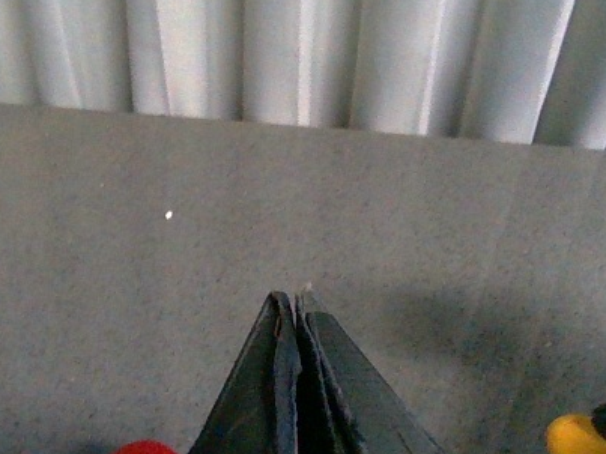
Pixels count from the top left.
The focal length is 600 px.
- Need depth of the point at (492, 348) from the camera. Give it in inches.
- Roughly 17.5in from the viewpoint.
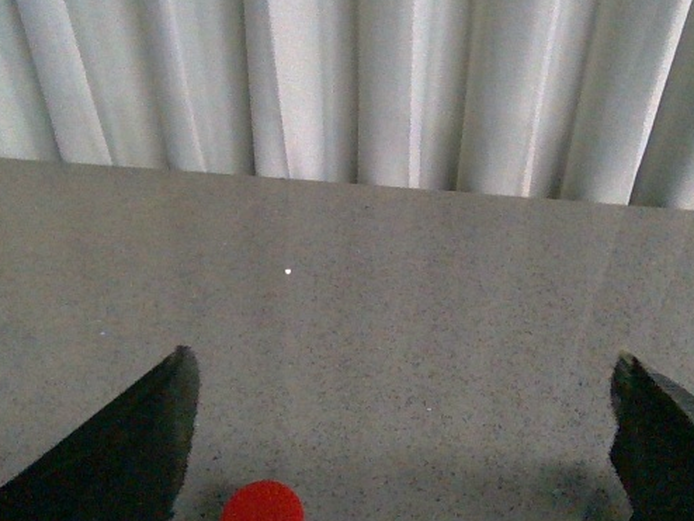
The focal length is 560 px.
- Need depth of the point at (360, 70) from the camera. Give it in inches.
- Roughly 25.0in from the viewpoint.
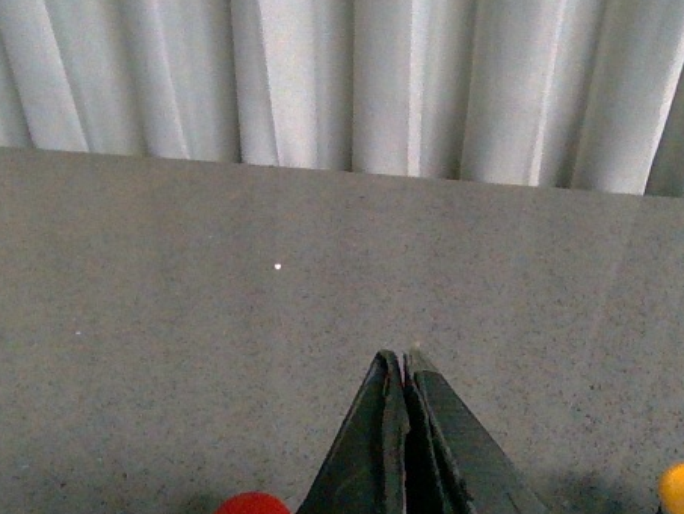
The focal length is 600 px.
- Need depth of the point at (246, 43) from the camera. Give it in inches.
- Roughly 24.6in from the viewpoint.
